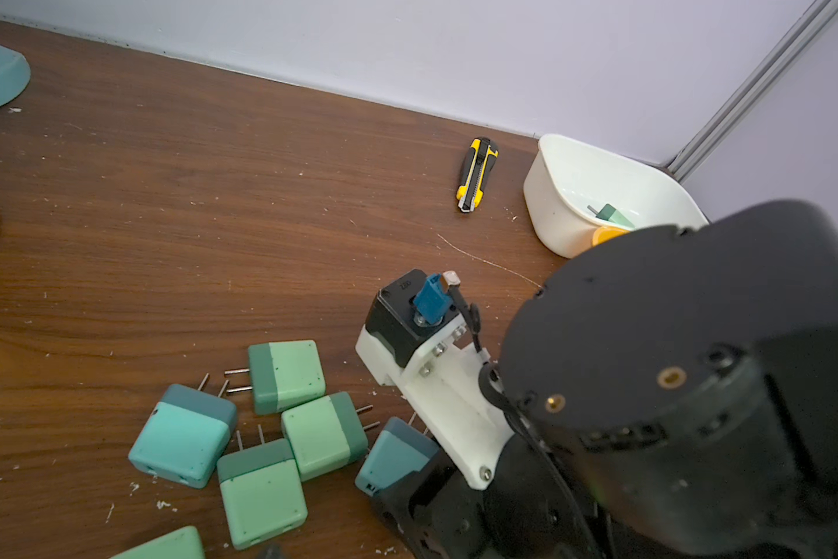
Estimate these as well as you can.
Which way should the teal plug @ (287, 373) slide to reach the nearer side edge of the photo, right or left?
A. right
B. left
B. left

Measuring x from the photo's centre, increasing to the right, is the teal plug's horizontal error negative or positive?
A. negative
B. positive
A. negative

